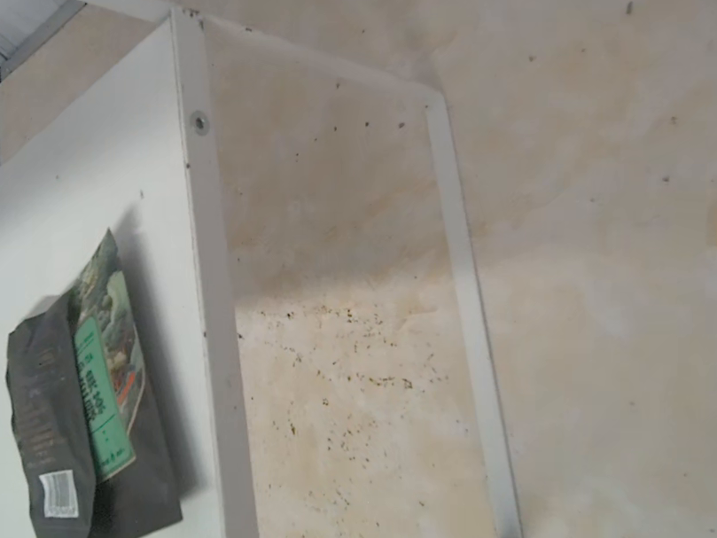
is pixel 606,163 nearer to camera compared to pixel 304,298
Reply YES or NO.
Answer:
YES
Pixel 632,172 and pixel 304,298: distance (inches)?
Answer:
7.6 inches
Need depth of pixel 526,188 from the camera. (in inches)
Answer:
11.1 inches
